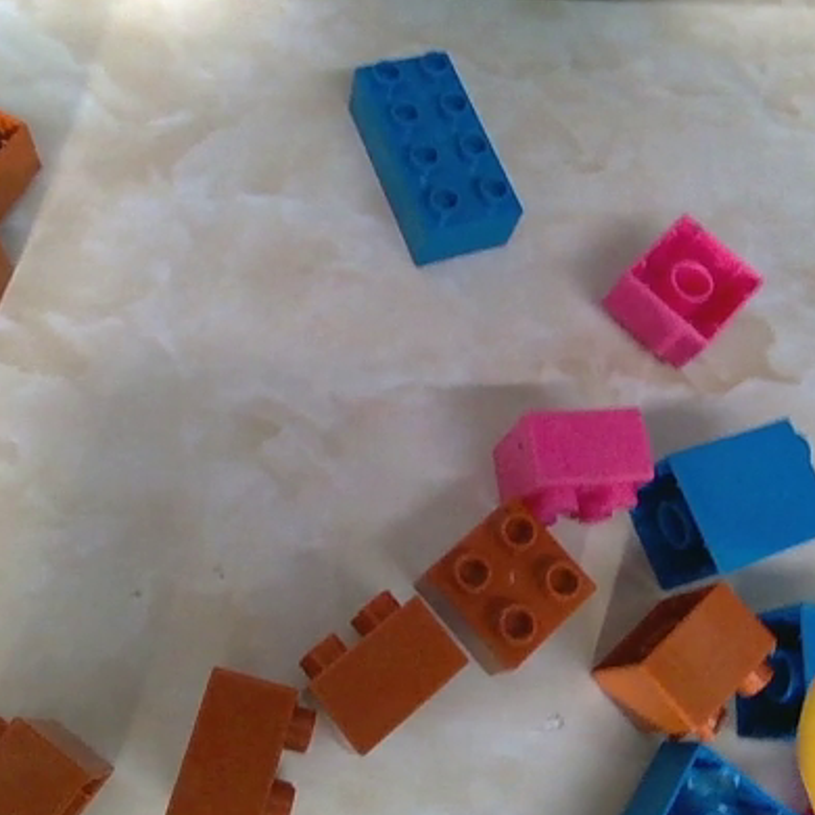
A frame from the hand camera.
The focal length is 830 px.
With the orange-brown lego located at 228,795 and the pink brick located at 684,289 compared, the object at the smaller distance from the fingertips is the orange-brown lego.
Horizontal side of the long blue brick located at 448,189 where the fingertips appear: left
Sliding the long blue brick located at 448,189 over to the orange-brown lego located at 228,795 would move it in the image in this vertical direction: down.
